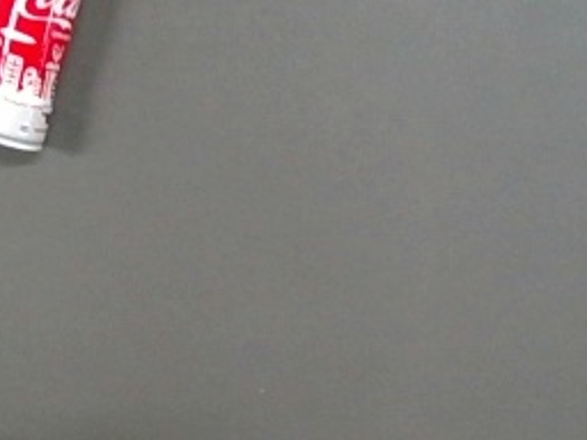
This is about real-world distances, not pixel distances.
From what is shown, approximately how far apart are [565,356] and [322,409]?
0.179 meters

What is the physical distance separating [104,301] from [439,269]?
0.240m

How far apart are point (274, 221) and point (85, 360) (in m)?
0.172

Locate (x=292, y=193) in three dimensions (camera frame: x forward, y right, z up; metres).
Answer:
(0.627, -0.001, 0.017)

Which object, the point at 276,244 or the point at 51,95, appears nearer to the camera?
the point at 51,95

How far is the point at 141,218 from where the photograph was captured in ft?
2.067

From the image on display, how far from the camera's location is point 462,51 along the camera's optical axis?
0.609m

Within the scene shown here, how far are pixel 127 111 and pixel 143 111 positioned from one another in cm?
1.1

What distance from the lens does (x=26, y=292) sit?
633 millimetres

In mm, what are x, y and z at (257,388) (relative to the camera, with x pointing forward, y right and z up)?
(637, -26, -124)

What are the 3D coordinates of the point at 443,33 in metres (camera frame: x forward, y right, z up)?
(0.608, 0.099, 0.122)

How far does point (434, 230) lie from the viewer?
2.044 feet

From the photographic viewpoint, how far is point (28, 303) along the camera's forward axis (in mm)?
633

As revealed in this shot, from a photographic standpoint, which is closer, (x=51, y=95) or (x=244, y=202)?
(x=51, y=95)

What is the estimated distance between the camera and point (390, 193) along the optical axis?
621 millimetres

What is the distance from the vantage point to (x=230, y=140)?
0.625 meters

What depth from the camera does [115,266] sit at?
24.87 inches

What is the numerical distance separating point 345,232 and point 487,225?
0.099 meters

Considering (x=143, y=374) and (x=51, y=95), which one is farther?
(x=143, y=374)

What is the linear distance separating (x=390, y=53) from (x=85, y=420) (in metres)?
0.340

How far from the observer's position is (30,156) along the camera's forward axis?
627 millimetres
